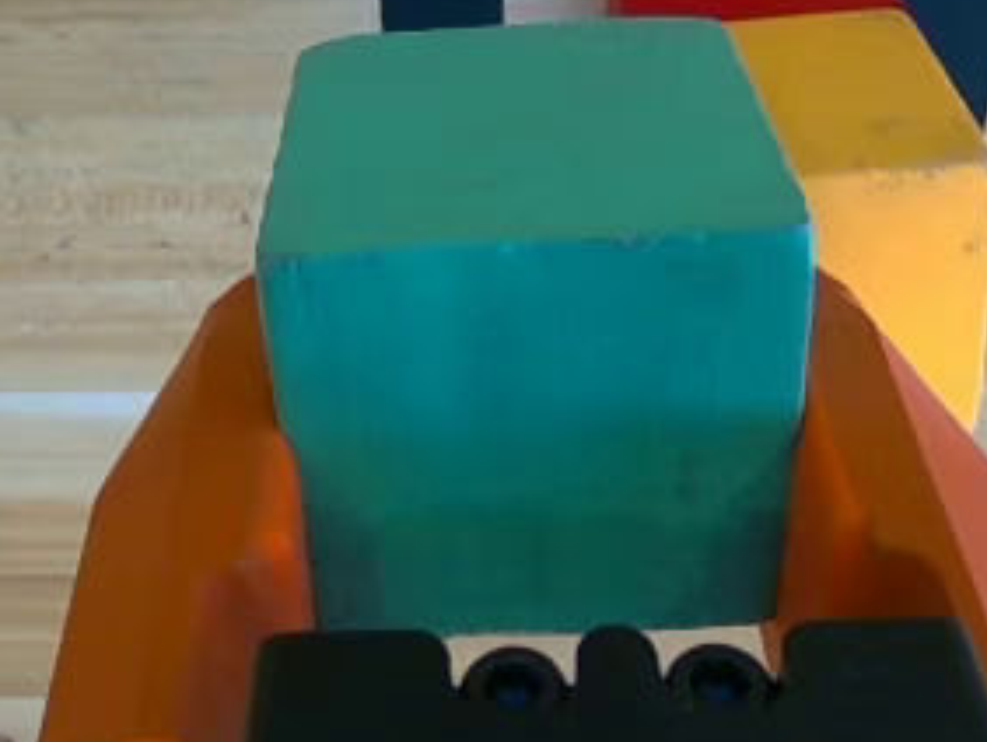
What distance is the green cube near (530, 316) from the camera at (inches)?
about 4.2 in
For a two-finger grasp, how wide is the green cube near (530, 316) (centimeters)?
about 4.2 cm
